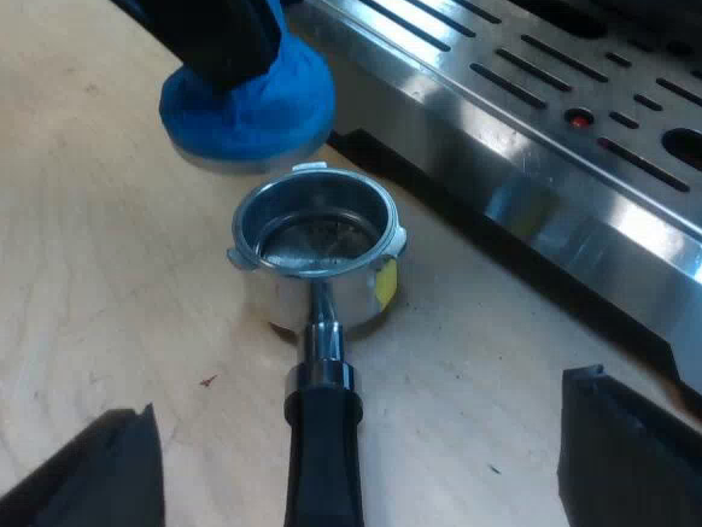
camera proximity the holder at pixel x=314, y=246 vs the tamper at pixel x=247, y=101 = The tamper.
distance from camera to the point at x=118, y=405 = 260 mm.
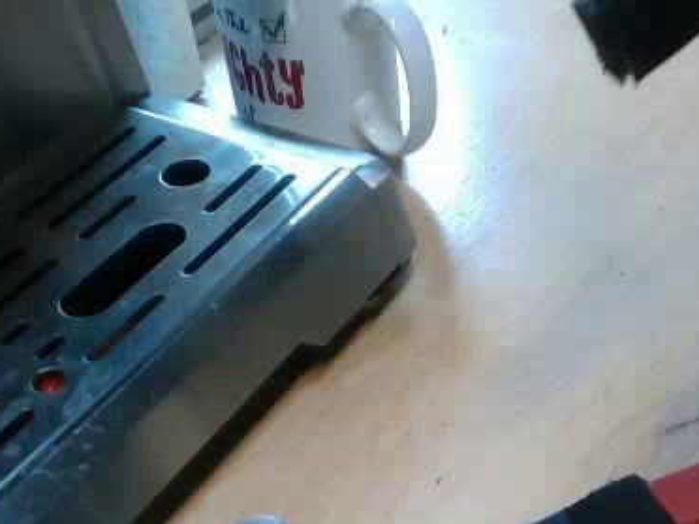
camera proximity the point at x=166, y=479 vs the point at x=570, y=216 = The point at x=166, y=479.
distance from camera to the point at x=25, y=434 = 348 mm.
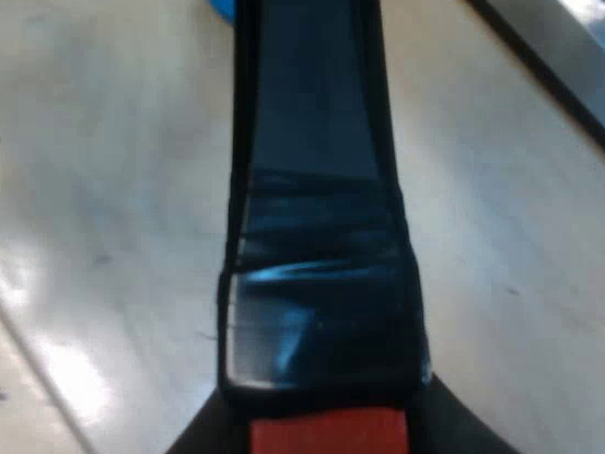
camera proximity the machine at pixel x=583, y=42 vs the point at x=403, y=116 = The machine at pixel x=583, y=42.
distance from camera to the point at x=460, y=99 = 306 mm.
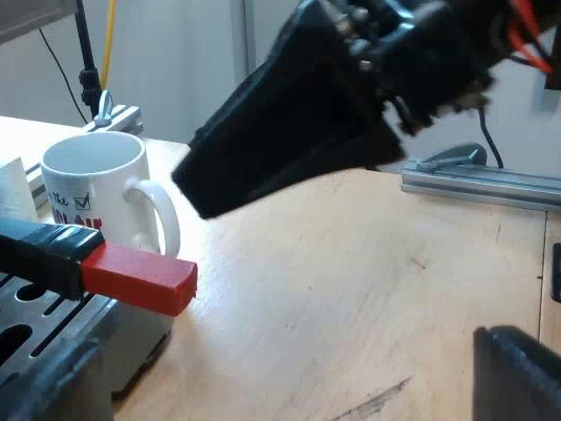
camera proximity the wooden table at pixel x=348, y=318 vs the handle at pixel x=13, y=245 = The handle.
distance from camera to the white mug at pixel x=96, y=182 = 473 mm.
